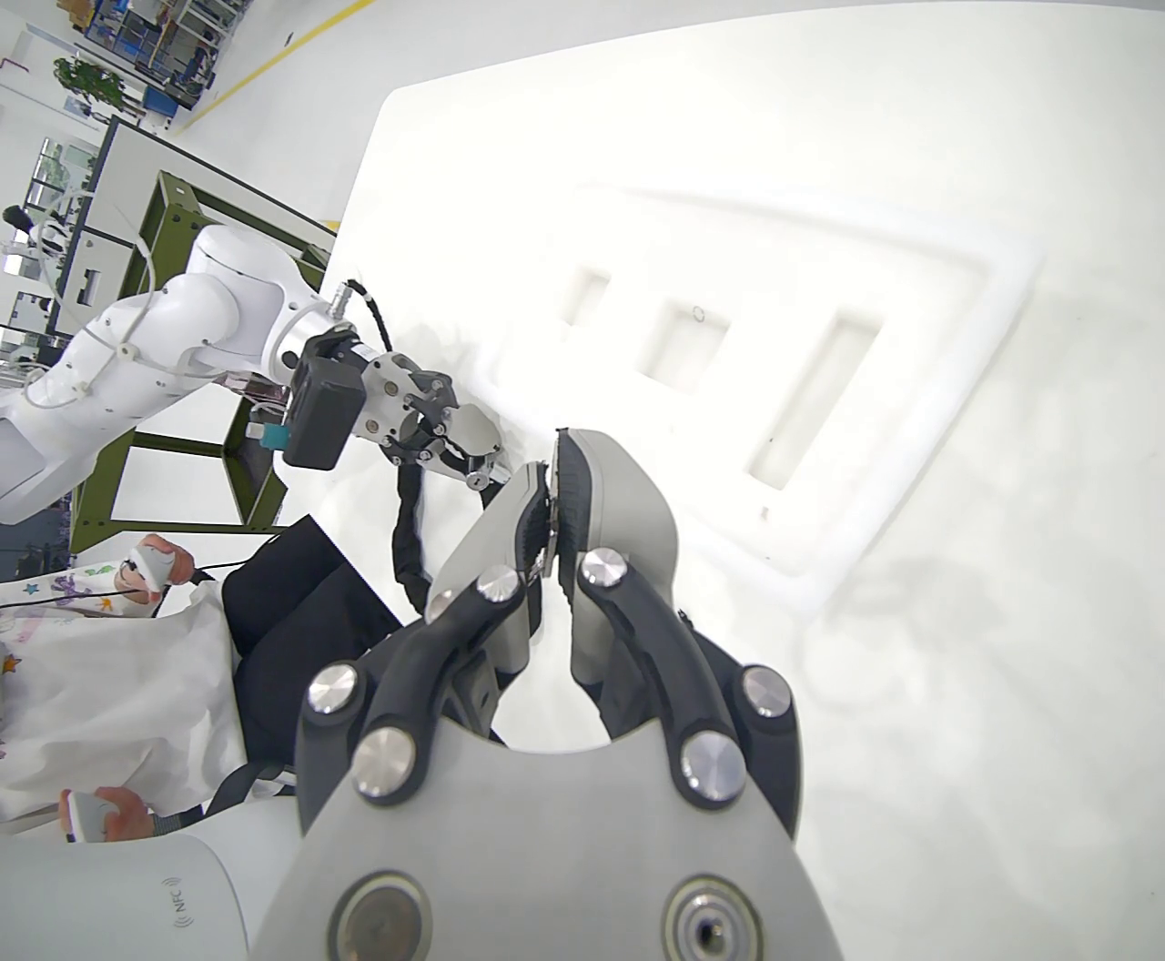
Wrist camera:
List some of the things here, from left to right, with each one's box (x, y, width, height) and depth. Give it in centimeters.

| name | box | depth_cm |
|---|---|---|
| green metal frame | [70, 172, 258, 381] | 64.1 |
| blue bin | [143, 87, 35, 31] | 385.1 |
| white foam tray | [470, 179, 572, 436] | 23.6 |

